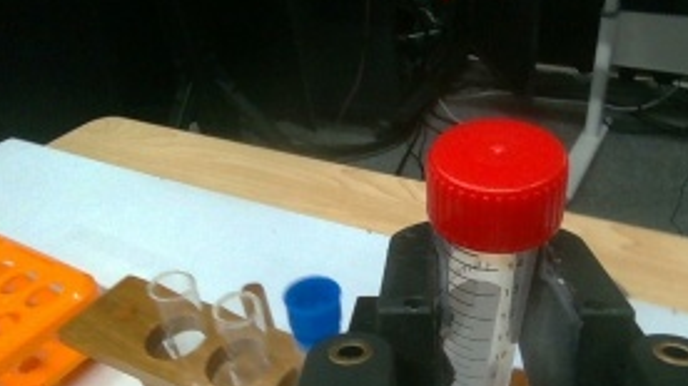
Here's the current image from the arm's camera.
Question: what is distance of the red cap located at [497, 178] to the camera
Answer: 7.6 cm

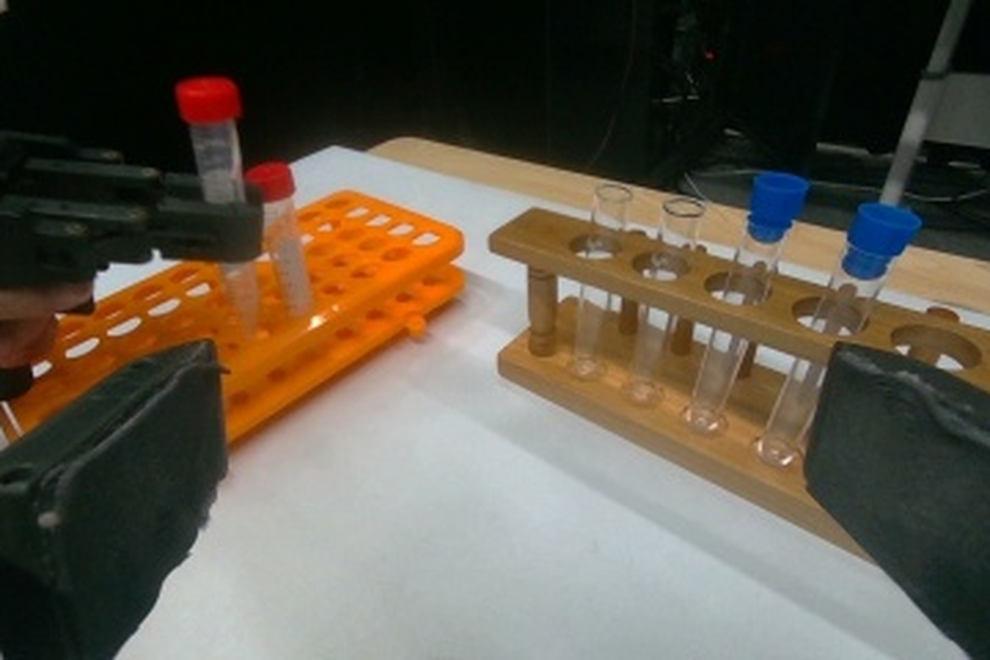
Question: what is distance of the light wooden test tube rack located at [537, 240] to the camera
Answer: 26.2 cm

